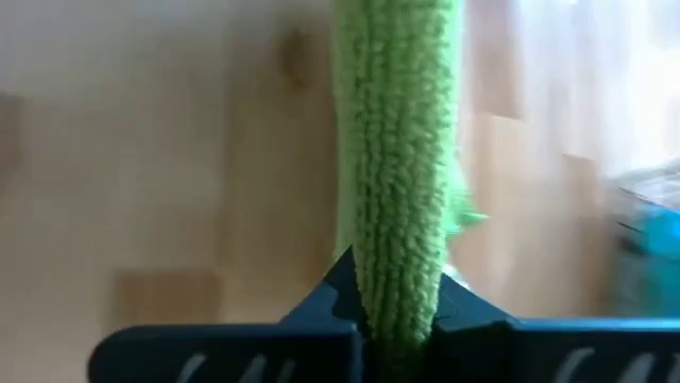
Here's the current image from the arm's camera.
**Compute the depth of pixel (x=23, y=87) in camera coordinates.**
121 millimetres

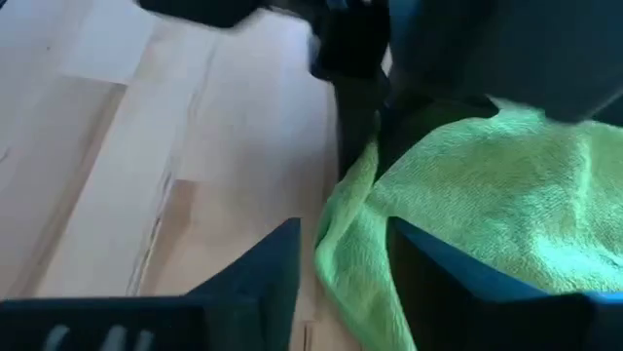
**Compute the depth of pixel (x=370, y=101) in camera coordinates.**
117 millimetres

